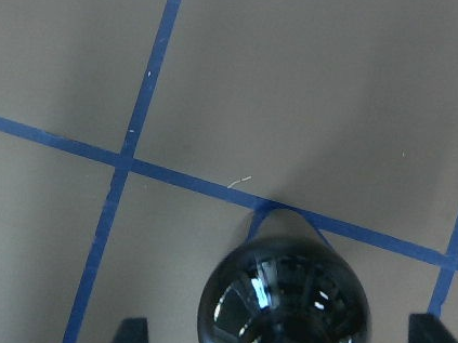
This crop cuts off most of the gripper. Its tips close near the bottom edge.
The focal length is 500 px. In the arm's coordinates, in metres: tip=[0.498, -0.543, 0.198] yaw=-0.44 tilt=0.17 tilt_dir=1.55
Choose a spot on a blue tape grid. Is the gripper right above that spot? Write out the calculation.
Blue tape grid: at (123, 160)
Going straight down, the gripper lands at: (276, 308)
Error right in the picture ≈ -0.110 m
Error up in the picture ≈ 0.065 m
Picture right, in the arm's axes = (cos(yaw), sin(yaw)) = (cos(-0.44), sin(-0.44)) = (0.905, -0.426)
Picture up, in the arm's axes = (-sin(yaw), cos(yaw)) = (0.426, 0.905)
Move = error right × picture right + error up × picture up = -0.110 × (0.905, -0.426) + 0.065 × (0.426, 0.905) = (-0.072, 0.106) m
Goal = tip + move = (0.498, -0.543) + (-0.072, 0.106) = (0.426, -0.437) m
Distance to move = √((-0.072)² + 0.106²) = 0.128 m
Lined up (within 0.02 m)? 0.128 ≥ 0.02, so no
